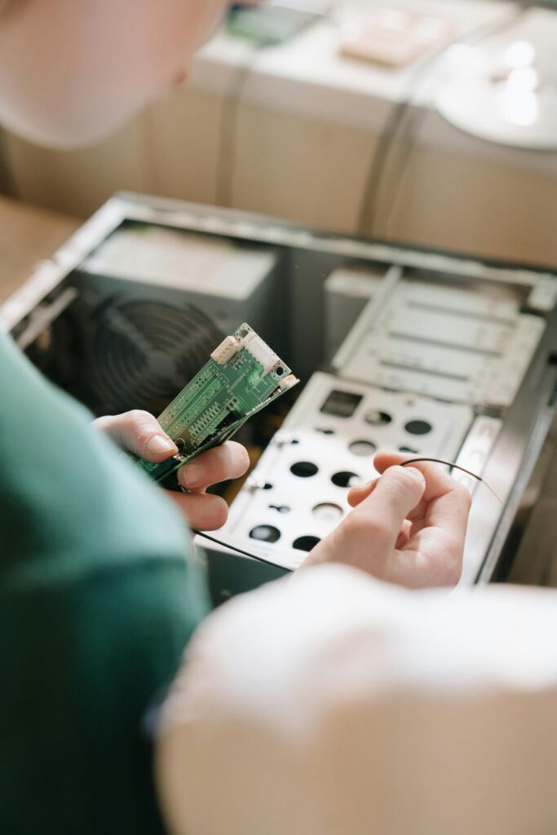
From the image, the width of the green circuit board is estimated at 1.5 inches.
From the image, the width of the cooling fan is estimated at 4.2 inches.
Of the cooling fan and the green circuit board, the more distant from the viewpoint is the cooling fan.
